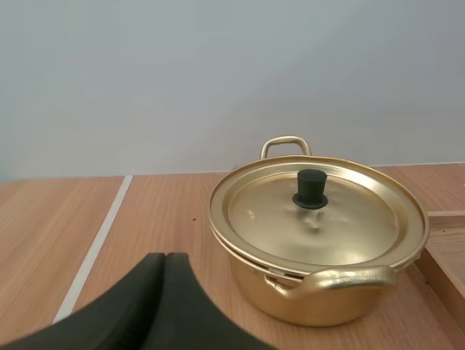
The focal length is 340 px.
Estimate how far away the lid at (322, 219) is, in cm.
28.1
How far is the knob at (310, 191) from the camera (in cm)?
27.2
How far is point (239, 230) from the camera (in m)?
0.261
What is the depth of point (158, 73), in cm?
42.2
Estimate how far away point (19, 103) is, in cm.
45.4
